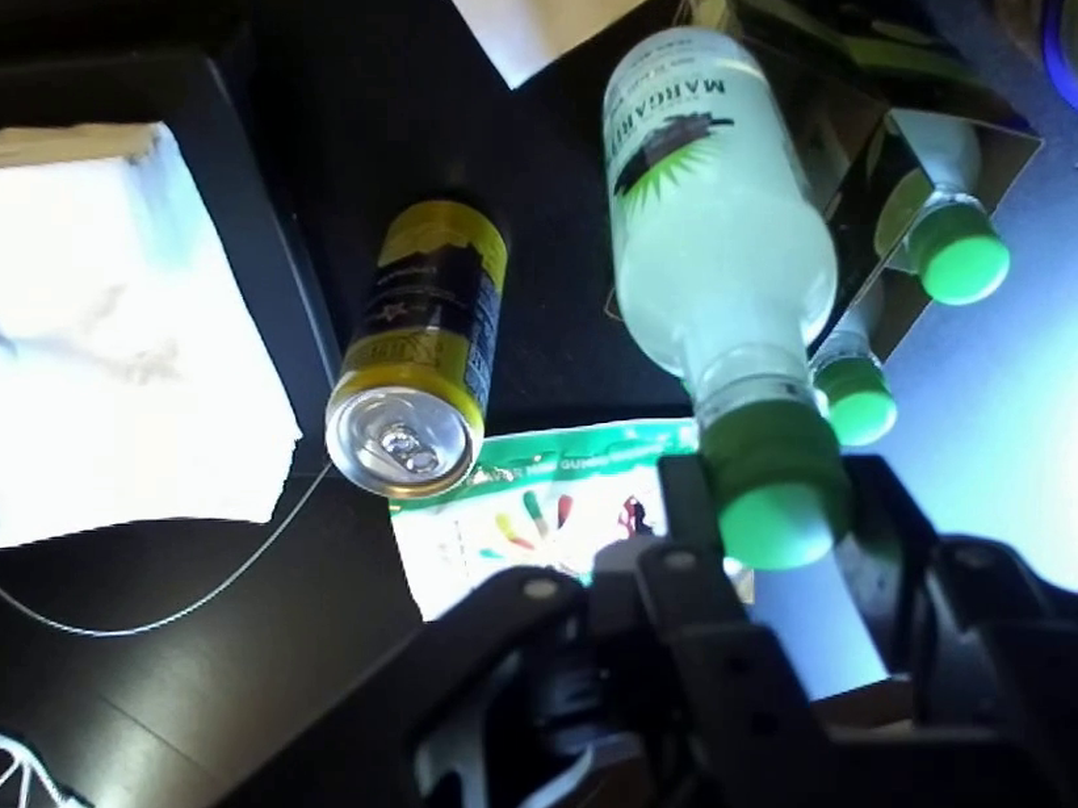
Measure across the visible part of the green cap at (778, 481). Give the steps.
True size ≈ 2.8 cm
Opposite edges: (759, 403), (799, 565)
Size in the image = √((799 − 759)² + (565 − 403)²) = 167 px
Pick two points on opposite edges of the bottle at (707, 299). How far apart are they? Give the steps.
True size ≈ 4.6 cm
Opposite edges: (620, 307), (834, 289)
Size in the image = √((834 − 620)² + (307 − 289)²) = 215 px
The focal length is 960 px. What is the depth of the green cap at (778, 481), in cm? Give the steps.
Depth = focal length × true size ÷ size in the image = 960 × 2.8 ÷ 167 = 16.1 cm
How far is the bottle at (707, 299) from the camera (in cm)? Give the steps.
Depth = focal length × true size ÷ size in the image = 960 × 4.6 ÷ 215 = 20.5 cm
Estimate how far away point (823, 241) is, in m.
0.202
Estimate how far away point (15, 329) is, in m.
0.377
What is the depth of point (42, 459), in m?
0.411
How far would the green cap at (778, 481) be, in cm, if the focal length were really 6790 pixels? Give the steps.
Depth = focal length × true size ÷ size in the image = 6790 × 2.8 ÷ 167 = 113.8 cm
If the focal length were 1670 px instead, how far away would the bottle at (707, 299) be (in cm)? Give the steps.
Depth = focal length × true size ÷ size in the image = 1670 × 4.6 ÷ 215 = 35.7 cm
